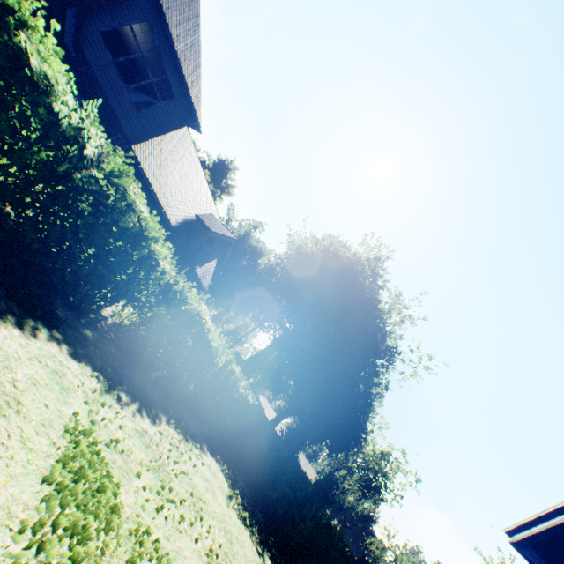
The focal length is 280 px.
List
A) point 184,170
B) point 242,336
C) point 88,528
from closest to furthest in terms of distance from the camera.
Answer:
point 88,528
point 184,170
point 242,336

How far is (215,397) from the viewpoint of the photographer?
36.2 ft

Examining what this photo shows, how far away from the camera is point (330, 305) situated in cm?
4200

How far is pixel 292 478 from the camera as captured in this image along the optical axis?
14000 millimetres

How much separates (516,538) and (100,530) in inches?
217

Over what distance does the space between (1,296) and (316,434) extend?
2588 inches

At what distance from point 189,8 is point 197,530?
19969mm

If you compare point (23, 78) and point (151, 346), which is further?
point (151, 346)

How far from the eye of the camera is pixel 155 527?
4.51 meters

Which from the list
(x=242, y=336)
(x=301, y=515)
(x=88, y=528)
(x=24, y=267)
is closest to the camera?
(x=88, y=528)

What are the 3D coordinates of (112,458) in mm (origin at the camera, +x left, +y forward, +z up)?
(2655, 4414, -2766)

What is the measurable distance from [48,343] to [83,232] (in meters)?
1.98

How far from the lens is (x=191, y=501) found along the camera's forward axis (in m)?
5.96

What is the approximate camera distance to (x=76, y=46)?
32.9ft

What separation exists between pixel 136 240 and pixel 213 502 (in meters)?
6.70

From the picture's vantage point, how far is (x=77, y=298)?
573 cm

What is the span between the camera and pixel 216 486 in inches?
321

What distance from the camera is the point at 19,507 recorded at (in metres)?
2.37

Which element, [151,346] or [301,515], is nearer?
[151,346]

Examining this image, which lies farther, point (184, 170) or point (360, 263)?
point (360, 263)

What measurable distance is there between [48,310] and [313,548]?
47.3 ft

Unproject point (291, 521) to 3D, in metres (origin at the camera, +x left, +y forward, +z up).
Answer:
(-0.42, 12.85, -10.90)

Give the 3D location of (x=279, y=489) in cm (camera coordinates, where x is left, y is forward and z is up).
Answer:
(11, 1353, -996)
